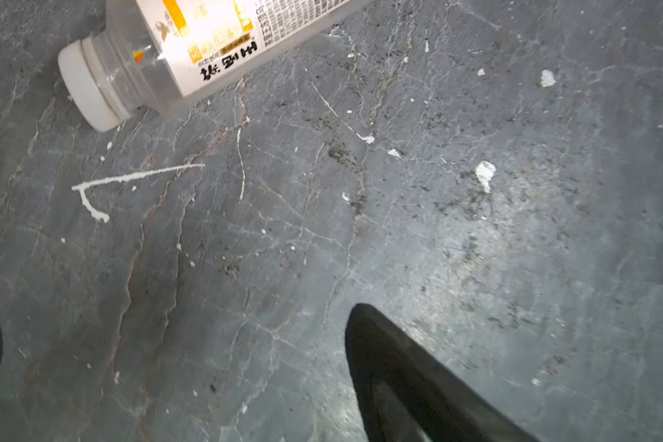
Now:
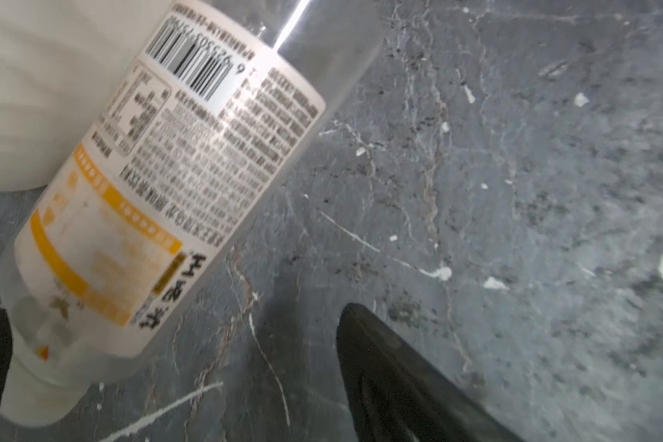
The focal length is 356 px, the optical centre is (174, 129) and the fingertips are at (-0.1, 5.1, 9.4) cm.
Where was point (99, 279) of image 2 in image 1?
[194, 24]
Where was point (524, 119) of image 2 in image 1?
[449, 71]
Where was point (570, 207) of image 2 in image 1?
[450, 125]
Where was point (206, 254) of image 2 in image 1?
[259, 46]
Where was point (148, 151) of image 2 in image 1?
out of view
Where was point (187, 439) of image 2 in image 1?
[166, 192]
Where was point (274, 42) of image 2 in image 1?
out of view
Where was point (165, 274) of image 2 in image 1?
[233, 43]
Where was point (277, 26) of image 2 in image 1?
out of view
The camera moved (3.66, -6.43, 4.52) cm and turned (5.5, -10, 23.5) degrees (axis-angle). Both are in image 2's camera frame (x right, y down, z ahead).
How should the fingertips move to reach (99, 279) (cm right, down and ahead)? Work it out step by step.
Match in image 1: (194, 24)
Lens distortion: small, but non-square pixels can throw off triangulation
Depth: about 8.9 cm
Right of the camera: about -1.9 cm
Down from the camera: about 3.5 cm
From the fingertips = (right, down, depth) - fingertips = (-1.9, 3.5, 8.9) - (-0.1, 5.1, 9.4) = (-1.8, -1.6, -0.5) cm
If I closed now, would that point be between the fingertips? maybe
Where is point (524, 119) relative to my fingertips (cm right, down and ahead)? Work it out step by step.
Match in image 1: (449, 71)
Lens distortion: small
Corrected for the turn = (449, 71) rotated by (-5.5, 10, -23.5) degrees = (504, -33)
Parallax in y = -33 - 119 = -152 px
Pixels from centre = -33 - 129 = -162 px
Depth = (focal length * move down - pixels from centre * move ahead) / parallax = (356 * (-6.43) - (-162) * 4.52) / (-152) = (-2289.08 - (-732.24)) / (-152) = -1556.84 / (-152) = 10.2 cm
Right of the camera = (x - centre x) * depth / focal length = (524 - 174) * 10.2 / 356 = 10.0 cm
Down from the camera = (y - centre y) * depth / focal length = (119 - 129) * 10.2 / 356 = -0.3 cm
From the fingertips = (right, down, depth) - fingertips = (10.0, -0.3, 10.2) - (-0.1, 5.1, 9.4) = (10.1, -5.4, 0.8) cm
If I closed now, would that point be between the fingertips? no
